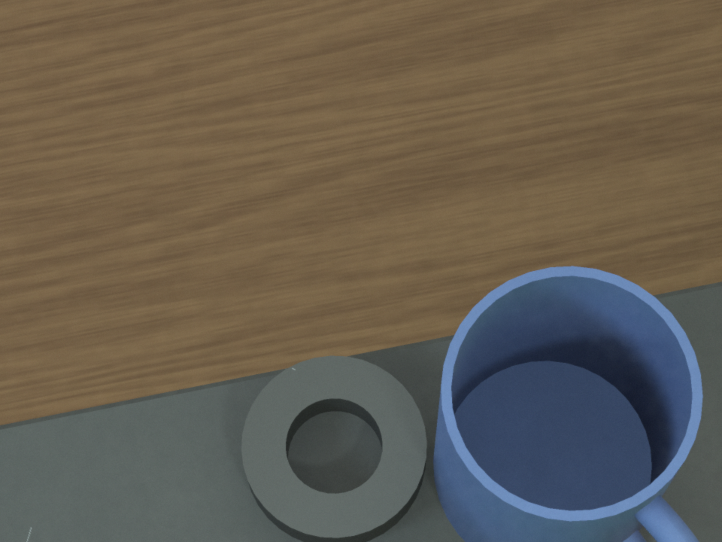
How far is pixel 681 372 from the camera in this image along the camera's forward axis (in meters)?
0.664

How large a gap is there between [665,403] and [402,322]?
0.876m

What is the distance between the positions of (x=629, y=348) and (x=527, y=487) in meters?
0.068

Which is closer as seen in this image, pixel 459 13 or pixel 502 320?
pixel 502 320

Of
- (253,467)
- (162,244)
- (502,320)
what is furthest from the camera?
(162,244)

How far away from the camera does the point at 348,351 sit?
1568 mm

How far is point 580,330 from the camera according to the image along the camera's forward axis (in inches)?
28.13

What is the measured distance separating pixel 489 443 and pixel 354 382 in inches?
2.00

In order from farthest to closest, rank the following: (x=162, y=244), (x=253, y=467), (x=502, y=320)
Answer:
(x=162, y=244) → (x=253, y=467) → (x=502, y=320)

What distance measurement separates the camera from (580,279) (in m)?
0.662

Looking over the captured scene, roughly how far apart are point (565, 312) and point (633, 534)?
0.077 metres

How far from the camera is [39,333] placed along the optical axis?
1574 millimetres

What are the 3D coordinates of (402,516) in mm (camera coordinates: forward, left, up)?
(746, -14, -82)

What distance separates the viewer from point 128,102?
1623mm

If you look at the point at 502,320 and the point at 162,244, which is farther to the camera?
the point at 162,244

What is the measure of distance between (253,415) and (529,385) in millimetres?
95

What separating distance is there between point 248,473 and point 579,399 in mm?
115

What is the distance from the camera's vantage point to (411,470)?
0.732m

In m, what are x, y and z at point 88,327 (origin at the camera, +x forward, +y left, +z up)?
(1.575, 0.193, -0.040)

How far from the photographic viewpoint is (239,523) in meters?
0.747

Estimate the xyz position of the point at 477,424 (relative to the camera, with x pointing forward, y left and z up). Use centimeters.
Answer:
(75.1, -3.9, -5.2)

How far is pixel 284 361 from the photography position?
1.567 metres
